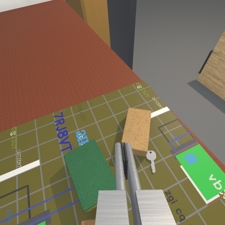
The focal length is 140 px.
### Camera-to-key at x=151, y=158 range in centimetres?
27 centimetres

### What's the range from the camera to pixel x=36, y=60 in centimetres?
50 centimetres

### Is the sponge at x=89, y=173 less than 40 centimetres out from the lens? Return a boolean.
true

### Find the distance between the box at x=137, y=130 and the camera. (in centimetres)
28 centimetres

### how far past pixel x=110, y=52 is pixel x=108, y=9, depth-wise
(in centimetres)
65 centimetres

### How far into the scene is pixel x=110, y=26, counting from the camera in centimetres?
123 centimetres

